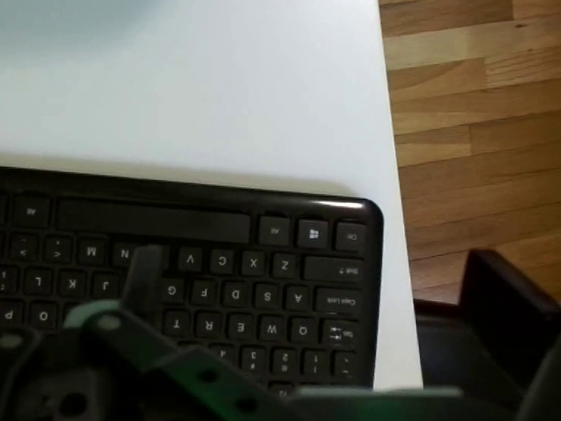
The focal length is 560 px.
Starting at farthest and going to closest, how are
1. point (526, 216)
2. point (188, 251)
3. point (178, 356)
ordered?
point (526, 216)
point (188, 251)
point (178, 356)

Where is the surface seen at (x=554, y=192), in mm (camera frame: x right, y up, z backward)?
(547, 36, -1218)

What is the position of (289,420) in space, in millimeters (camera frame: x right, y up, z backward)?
(1, -30, -80)

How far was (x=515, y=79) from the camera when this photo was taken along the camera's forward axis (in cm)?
117.4

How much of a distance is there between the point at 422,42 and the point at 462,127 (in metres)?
0.185

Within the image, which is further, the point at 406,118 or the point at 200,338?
the point at 406,118

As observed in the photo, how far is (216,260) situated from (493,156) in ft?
3.206

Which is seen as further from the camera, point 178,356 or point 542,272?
point 542,272

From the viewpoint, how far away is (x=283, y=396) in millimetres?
336

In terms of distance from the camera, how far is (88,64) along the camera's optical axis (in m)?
0.321

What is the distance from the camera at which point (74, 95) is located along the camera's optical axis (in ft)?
1.048

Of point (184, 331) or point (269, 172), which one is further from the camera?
point (269, 172)

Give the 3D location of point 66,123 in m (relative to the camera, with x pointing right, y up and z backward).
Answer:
(-0.128, 0.052, -0.319)

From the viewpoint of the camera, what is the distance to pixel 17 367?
0.308ft

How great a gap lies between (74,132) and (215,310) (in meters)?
0.136

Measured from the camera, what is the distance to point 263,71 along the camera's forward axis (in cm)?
34.6

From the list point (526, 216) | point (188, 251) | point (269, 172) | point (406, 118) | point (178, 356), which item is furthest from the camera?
point (526, 216)

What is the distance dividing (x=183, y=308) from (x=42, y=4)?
0.198 meters

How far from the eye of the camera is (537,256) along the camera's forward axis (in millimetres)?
1224

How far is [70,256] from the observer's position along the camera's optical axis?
1.011ft

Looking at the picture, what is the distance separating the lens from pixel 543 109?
1195 mm

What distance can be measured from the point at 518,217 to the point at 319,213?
974 mm

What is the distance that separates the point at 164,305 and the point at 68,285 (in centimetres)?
5.7
